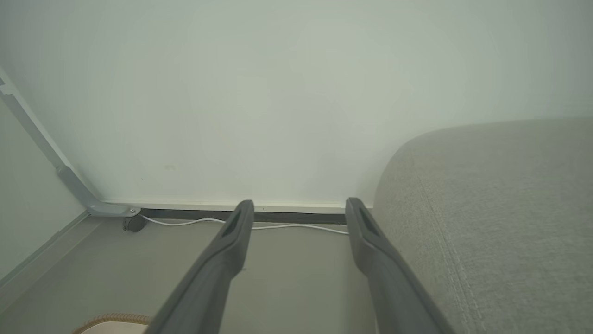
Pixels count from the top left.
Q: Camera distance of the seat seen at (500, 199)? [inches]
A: 7.2 inches
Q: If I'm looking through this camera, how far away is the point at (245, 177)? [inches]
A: 25.9 inches
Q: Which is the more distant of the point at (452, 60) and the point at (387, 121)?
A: the point at (387, 121)
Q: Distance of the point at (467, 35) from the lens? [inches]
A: 14.6 inches
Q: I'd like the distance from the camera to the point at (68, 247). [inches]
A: 29.8 inches
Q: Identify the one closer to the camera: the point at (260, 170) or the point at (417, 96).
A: the point at (417, 96)
